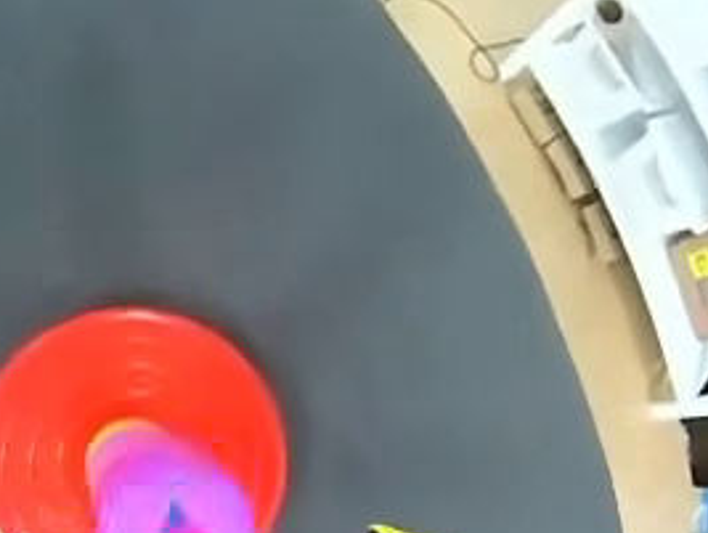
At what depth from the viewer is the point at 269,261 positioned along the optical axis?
1.107ft

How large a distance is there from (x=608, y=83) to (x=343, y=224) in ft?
4.149

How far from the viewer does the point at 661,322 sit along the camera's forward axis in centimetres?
134.9

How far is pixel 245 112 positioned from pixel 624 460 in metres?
1.473

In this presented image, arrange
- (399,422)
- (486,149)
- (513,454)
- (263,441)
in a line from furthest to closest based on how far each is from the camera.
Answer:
(486,149) → (513,454) → (399,422) → (263,441)

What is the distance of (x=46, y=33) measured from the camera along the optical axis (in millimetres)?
320

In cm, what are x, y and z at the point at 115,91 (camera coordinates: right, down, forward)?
(-14.6, -11.8, 32.8)

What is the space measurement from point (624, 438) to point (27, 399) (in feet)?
5.089

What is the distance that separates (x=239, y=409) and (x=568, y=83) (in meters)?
1.443

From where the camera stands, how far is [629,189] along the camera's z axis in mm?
1356

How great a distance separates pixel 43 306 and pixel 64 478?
0.324 feet

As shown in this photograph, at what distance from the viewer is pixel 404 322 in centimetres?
36.5

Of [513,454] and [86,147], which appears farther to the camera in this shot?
[513,454]

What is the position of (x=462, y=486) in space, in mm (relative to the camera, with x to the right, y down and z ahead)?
(80, 142, 354)

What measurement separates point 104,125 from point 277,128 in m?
0.112

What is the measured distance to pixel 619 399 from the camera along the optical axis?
4.669ft

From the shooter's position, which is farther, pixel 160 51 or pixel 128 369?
pixel 160 51

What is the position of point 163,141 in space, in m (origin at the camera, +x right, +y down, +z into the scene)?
(-0.115, -0.080, 0.331)

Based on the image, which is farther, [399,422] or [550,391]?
[550,391]

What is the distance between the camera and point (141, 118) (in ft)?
1.082

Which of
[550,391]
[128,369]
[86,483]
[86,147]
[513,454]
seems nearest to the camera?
[86,483]

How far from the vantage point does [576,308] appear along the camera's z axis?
1.421 metres

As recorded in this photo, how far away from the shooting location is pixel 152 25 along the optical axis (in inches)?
13.91
